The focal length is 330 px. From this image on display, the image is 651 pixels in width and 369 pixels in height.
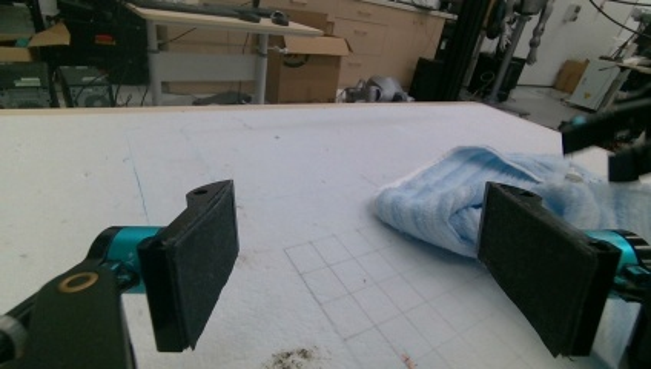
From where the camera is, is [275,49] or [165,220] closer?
[165,220]

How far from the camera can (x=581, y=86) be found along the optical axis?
142.49 inches

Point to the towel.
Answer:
(453, 191)

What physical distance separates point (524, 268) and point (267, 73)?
2580mm

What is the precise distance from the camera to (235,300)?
17.6cm

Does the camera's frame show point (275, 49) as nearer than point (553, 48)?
Yes

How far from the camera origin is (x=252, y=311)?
0.565ft

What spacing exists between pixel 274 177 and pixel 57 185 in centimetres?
15.9

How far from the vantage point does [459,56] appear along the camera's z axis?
5.099 feet

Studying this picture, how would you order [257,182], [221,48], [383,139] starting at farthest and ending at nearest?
1. [221,48]
2. [383,139]
3. [257,182]

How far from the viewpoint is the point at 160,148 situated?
31.2 cm

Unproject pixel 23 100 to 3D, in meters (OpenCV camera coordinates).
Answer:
(-1.089, -0.302, 1.192)

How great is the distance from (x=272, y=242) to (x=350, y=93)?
262.0 cm

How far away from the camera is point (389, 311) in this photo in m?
0.186

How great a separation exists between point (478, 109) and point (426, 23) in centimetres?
289.8

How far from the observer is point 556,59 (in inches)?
162.35

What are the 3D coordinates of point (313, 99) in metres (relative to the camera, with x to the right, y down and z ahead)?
(-0.091, -0.657, 2.571)

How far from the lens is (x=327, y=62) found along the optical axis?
247.2 centimetres
